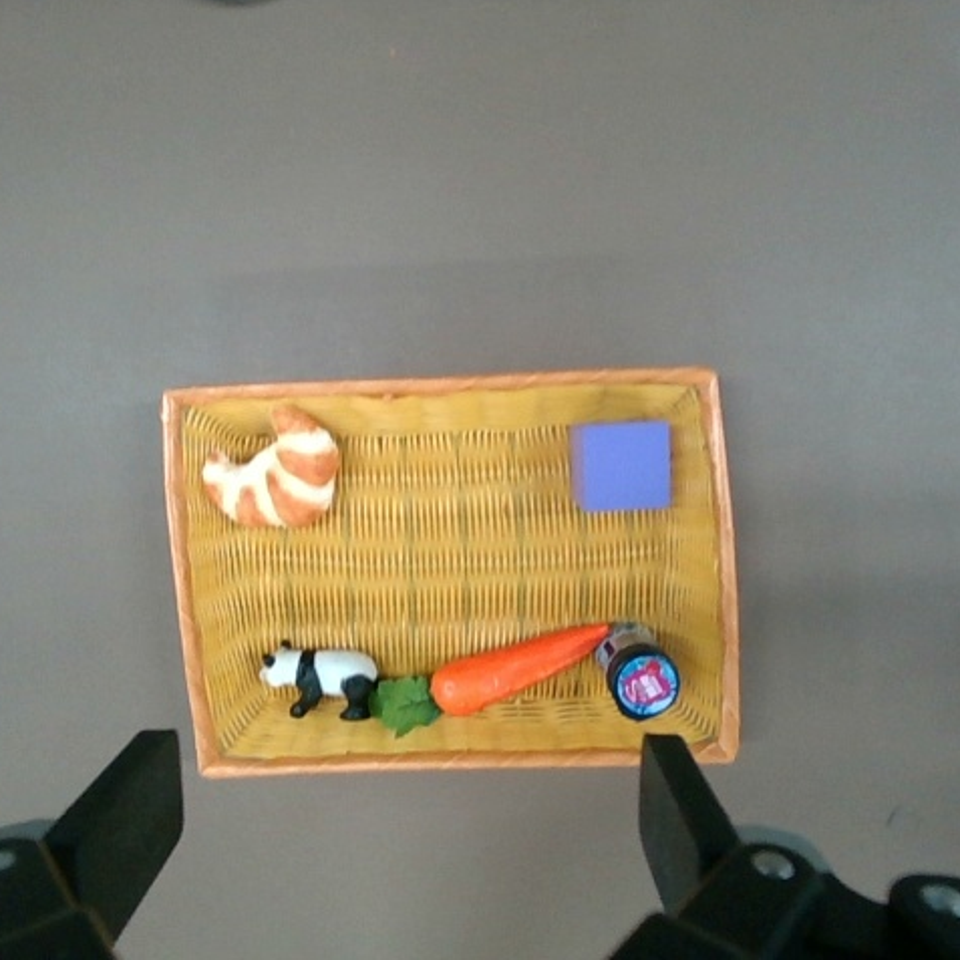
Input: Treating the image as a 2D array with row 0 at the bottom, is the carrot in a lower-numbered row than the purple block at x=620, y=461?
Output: yes
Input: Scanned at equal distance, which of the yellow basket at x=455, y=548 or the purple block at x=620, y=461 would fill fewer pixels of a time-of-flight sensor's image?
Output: the purple block
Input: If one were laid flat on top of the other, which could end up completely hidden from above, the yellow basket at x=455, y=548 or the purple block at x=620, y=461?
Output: the purple block
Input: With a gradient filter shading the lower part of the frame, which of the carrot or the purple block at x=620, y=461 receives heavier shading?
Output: the carrot
